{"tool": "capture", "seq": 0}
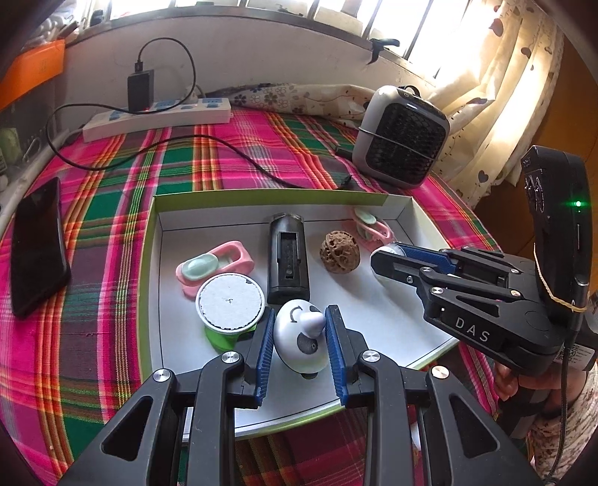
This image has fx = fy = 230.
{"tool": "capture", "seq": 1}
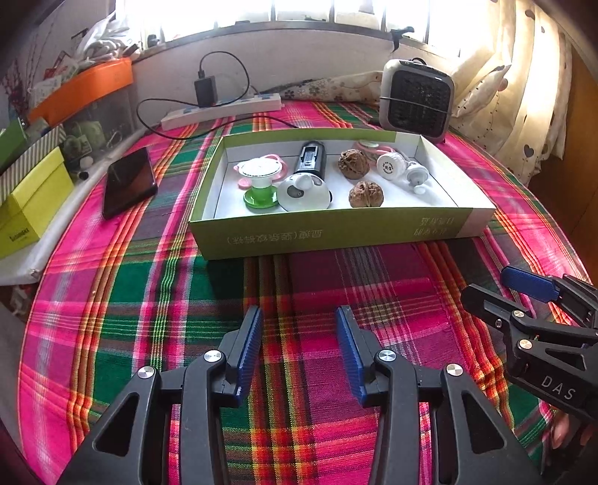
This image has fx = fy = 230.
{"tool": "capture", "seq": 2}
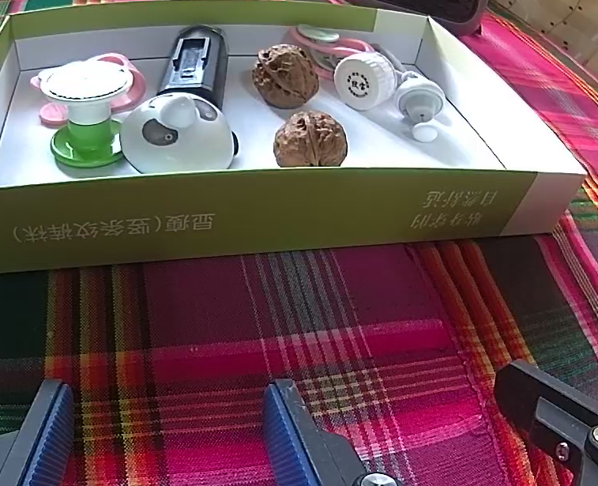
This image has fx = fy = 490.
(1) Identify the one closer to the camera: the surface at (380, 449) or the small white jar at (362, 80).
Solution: surface at (380, 449)
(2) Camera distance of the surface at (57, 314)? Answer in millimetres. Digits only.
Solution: 130
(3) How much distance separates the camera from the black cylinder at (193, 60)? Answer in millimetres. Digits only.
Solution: 204
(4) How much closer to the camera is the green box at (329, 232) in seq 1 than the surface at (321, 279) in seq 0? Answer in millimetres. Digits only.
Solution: 25
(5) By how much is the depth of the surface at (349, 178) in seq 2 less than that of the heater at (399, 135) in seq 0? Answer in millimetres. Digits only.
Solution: 100
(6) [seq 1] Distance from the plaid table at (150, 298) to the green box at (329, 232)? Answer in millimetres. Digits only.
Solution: 131
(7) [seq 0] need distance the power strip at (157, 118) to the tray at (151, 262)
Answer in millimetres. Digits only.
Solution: 272
